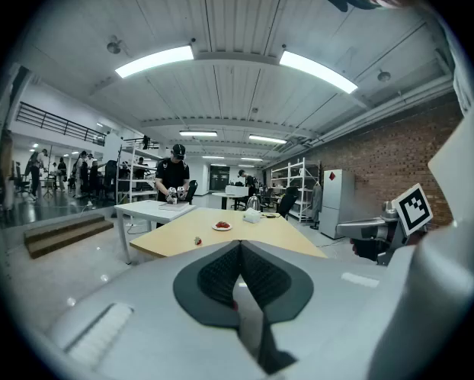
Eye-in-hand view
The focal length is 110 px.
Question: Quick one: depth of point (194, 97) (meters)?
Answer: Its depth is about 2.01 m.

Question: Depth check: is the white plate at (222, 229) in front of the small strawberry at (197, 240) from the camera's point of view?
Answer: No

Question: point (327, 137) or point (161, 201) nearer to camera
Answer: Going with point (161, 201).

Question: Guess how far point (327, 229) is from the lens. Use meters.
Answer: Looks like 2.17 m.

